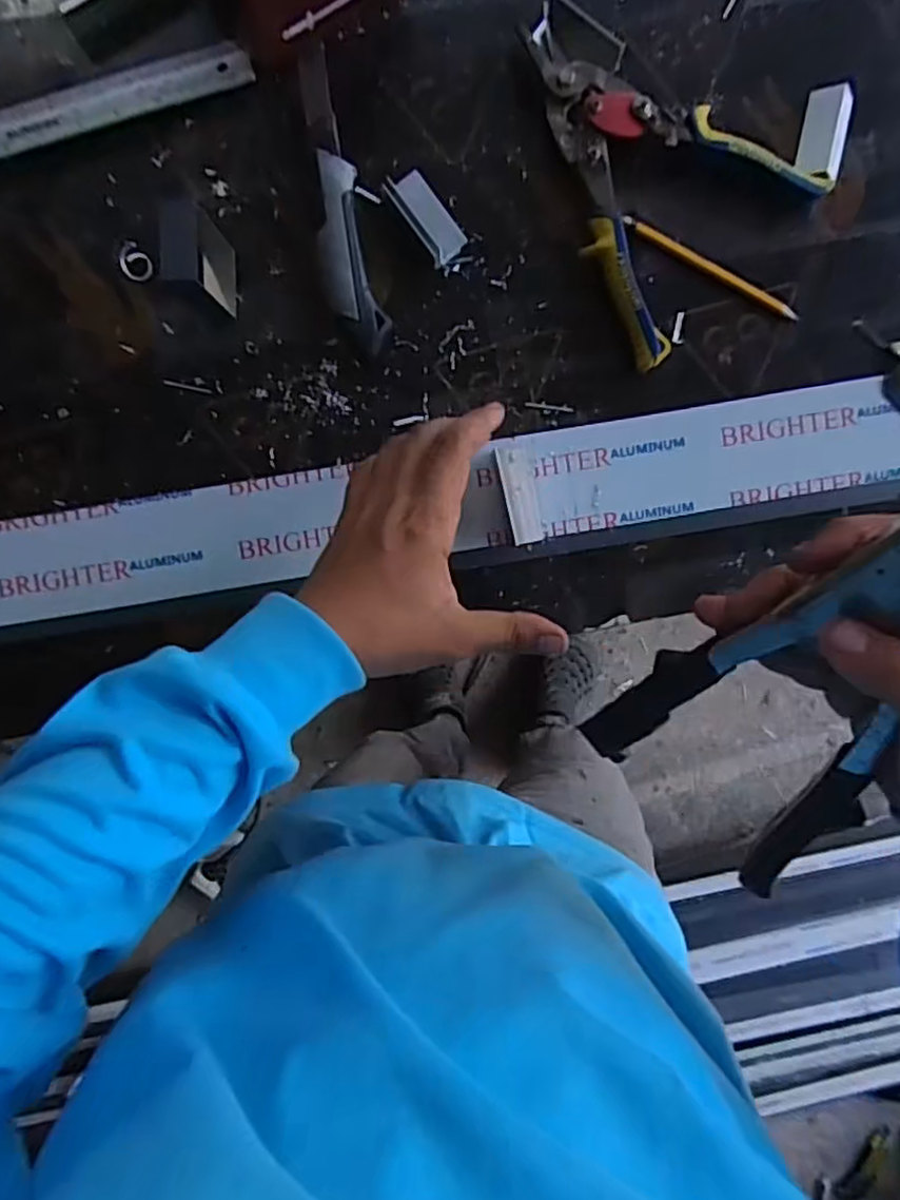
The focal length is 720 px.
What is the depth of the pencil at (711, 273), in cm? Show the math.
Edge pixels: (623, 219), (798, 319)
True size across the view: about 14.0 cm
Apparent size = sqrt((798 - 623)^2 + (319 - 219)^2) = 202 px
Distance from the camera = focal length * true size / apparent size = 720 * 14.0 / 202 = 49.9 cm
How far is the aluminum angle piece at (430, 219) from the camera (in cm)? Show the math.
Edge pixels: (388, 179), (450, 266)
True size across the view: about 7.2 cm
Apparent size = sqrt((450 - 388)^2 + (266 - 179)^2) = 107 px
Distance from the camera = focal length * true size / apparent size = 720 * 7.2 / 107 = 48.4 cm
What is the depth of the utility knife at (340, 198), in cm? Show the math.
Edge pixels: (301, 51), (371, 360)
True size across the view: about 21.2 cm
Apparent size = sqrt((371 - 301)^2 + (360 - 51)^2) = 317 px
Distance from the camera = focal length * true size / apparent size = 720 * 21.2 / 317 = 48.2 cm
